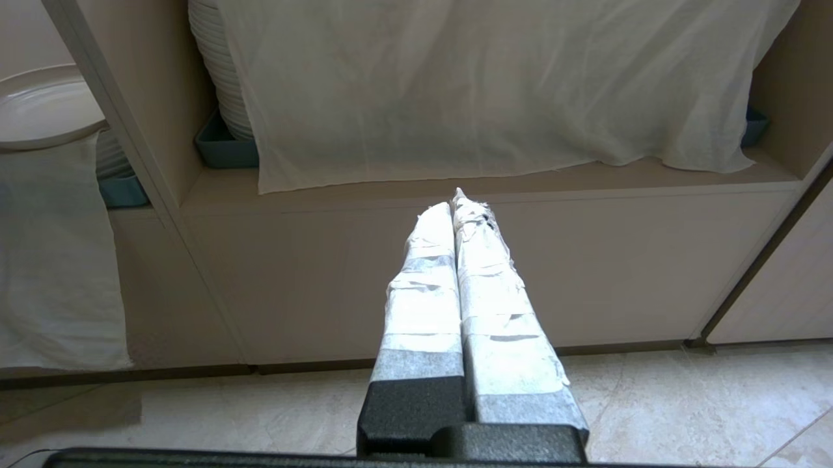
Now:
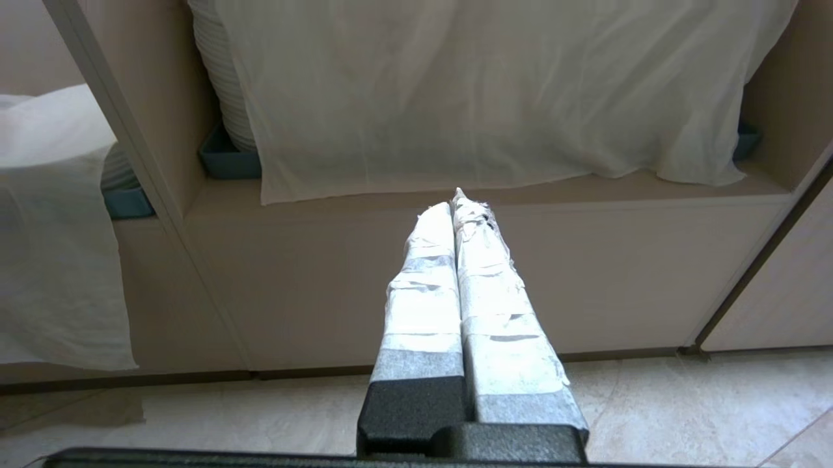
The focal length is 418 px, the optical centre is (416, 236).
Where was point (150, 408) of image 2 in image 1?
[148, 403]
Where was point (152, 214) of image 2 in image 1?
[147, 204]
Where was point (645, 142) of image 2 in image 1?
[650, 128]
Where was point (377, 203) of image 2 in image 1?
[376, 191]
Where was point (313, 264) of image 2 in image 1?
[312, 255]
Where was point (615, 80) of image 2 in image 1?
[620, 64]
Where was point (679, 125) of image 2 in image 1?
[686, 111]
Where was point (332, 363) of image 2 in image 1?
[332, 357]
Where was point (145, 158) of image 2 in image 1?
[139, 145]
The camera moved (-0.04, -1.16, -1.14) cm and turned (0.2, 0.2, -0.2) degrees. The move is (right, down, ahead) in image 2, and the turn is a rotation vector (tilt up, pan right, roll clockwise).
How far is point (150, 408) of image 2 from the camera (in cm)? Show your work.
In image 1: (148, 403)
Lens distortion: small
With the camera's turn undone = (148, 403) rotated by (-0.2, -0.2, 0.2) degrees = (145, 404)
Shift in x = 145 - 150 = -5 px, too small to triangulate
Depth by eye ~ 75.8 cm
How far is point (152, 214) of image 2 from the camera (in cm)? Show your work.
In image 1: (147, 204)
Lens distortion: small
With the camera's turn undone = (147, 204) rotated by (-0.2, -0.2, 0.2) degrees = (145, 204)
Shift in y = 204 - 214 = -10 px
Pixels from centre = 204 - 236 = -32 px
Depth = (focal length * move down - pixels from centre * move ahead) / shift = (418 * (-1.16) - (-32) * (-1.14)) / (-10) = (-484.88 - 36.48) / (-10) = -521.36 / (-10) = 52.1 cm
